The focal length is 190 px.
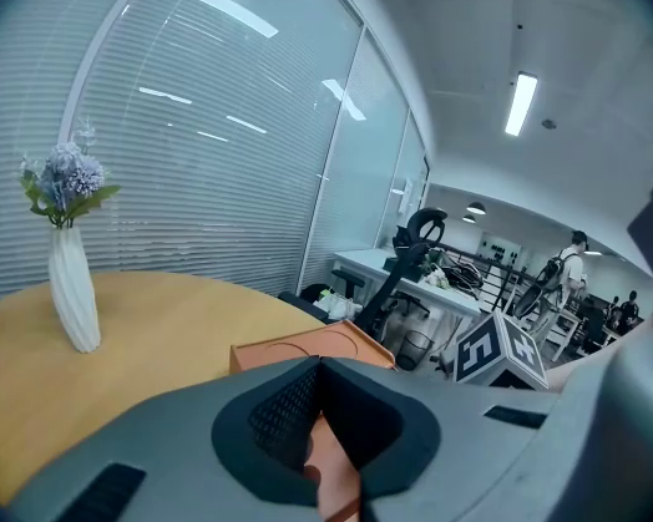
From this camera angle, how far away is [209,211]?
646mm

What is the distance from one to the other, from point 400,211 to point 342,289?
1582 mm

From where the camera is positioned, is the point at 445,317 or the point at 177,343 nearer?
the point at 177,343

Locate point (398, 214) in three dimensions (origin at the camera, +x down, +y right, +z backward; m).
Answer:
(-0.608, 0.943, -2.351)

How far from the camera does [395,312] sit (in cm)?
243.6

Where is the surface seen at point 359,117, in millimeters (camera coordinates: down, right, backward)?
(-985, 228, -1097)

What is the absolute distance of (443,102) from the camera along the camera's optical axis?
2499mm

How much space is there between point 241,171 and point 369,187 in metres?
1.12

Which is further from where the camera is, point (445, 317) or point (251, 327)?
point (445, 317)

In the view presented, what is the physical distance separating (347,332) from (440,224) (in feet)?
2.14

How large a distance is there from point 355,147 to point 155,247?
4.201 feet

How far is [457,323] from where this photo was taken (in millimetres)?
950

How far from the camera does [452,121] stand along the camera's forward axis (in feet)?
9.16

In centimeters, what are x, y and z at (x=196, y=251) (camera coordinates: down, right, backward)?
(-3.9, -51.2, -65.3)

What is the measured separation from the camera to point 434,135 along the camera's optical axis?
2.65m

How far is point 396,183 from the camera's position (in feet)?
6.51

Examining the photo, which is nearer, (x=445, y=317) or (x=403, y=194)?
(x=445, y=317)

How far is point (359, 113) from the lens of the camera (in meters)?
1.09

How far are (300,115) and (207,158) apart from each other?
0.51 metres

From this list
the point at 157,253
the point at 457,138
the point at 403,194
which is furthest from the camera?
the point at 457,138

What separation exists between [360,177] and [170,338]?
1.45 m

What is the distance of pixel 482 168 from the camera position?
2795mm

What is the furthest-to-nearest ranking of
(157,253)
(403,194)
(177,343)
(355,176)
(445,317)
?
(403,194)
(445,317)
(355,176)
(157,253)
(177,343)
